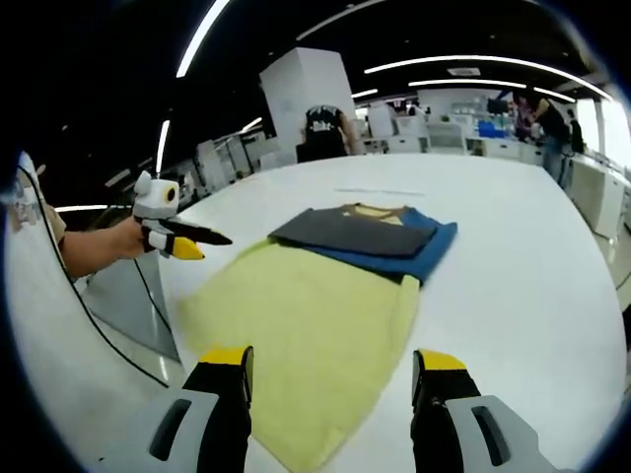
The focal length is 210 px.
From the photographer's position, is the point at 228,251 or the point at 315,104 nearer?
the point at 228,251

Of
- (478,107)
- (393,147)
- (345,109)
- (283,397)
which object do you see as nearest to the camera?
(283,397)

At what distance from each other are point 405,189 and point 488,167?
16.21 inches

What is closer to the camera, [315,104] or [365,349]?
[365,349]

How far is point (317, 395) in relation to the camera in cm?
14.7

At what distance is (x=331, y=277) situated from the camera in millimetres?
276

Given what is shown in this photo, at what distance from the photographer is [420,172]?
60.4 centimetres

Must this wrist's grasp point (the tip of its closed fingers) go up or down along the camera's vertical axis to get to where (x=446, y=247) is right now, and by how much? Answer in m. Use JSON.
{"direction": "up", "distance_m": 0.059}

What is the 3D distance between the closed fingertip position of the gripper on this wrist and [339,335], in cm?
7.5

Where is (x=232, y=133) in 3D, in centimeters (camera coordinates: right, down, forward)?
(-236.5, -296.7, 430.8)

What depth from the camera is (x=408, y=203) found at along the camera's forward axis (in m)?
0.43

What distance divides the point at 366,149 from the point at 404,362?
9.578 feet

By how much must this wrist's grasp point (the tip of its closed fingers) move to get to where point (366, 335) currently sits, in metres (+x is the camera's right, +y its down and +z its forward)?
(0.028, 0.026, 0.059)

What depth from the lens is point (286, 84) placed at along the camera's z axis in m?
2.61

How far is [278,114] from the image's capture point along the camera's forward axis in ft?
10.13

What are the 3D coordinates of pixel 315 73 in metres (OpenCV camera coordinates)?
(-0.152, -2.801, 2.417)

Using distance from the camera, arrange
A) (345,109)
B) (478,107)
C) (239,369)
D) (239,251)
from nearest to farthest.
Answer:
(239,369), (239,251), (345,109), (478,107)

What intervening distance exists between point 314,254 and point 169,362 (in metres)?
0.32

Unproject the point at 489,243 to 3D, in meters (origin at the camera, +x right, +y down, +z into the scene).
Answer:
(0.244, -0.010, 0.242)

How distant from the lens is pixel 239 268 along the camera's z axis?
366 mm

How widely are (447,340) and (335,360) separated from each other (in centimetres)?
10.5

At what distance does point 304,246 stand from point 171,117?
5031 millimetres

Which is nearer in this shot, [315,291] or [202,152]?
[315,291]

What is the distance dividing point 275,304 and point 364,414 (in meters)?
0.17

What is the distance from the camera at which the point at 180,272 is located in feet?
1.47

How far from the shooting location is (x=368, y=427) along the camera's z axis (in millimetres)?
113

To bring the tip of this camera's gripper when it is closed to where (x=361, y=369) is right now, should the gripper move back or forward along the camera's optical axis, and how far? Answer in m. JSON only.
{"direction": "forward", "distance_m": 0.031}
